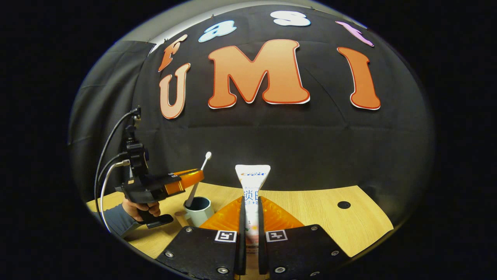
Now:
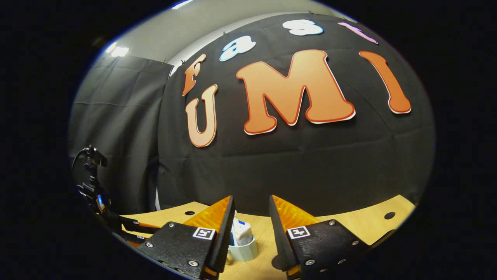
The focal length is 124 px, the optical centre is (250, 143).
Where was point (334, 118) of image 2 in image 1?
[288, 101]
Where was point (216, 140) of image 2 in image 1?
[184, 113]
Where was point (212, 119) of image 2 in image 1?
[182, 94]
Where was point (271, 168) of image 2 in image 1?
[228, 139]
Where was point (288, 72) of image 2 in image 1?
[255, 57]
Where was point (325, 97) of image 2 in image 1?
[283, 82]
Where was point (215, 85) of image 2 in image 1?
[188, 64]
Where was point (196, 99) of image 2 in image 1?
[170, 75]
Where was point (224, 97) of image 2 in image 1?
[194, 74]
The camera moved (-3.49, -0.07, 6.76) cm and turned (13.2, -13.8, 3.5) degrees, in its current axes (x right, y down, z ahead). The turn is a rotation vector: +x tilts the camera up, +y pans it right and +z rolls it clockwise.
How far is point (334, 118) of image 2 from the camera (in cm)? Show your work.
Same point in image 1: (288, 101)
Lens distortion: too large to triangulate
Depth by eye ~ 27.8 cm
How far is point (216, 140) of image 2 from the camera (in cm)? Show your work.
Same point in image 1: (184, 113)
Lens distortion: too large to triangulate
Depth by eye ~ 51.4 cm
